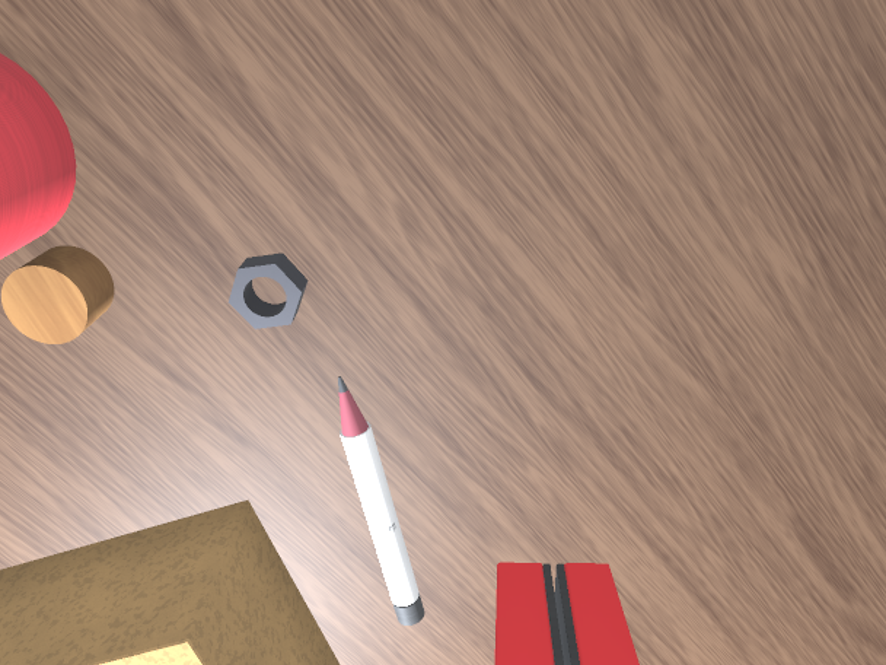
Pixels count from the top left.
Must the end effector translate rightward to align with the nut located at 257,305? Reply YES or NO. NO.
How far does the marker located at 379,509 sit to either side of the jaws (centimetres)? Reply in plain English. To line the gripper up with the marker located at 379,509, it needs to move 5.1 centimetres to the left.
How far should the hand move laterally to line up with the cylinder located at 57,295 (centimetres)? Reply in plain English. The left-right offset of the cylinder located at 57,295 with respect to the end effector is 16.7 centimetres to the left.
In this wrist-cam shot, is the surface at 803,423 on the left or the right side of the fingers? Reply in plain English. In the photo, the surface at 803,423 is found to the right of the gripper.
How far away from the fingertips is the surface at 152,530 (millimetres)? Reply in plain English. The Euclidean distance from the gripper fingertips to the surface at 152,530 is 311 millimetres.
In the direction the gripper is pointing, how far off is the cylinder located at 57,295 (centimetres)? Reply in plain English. Projected onto the approach axis, the distance from the fingertips to the cylinder located at 57,295 comes to 19.1 centimetres.
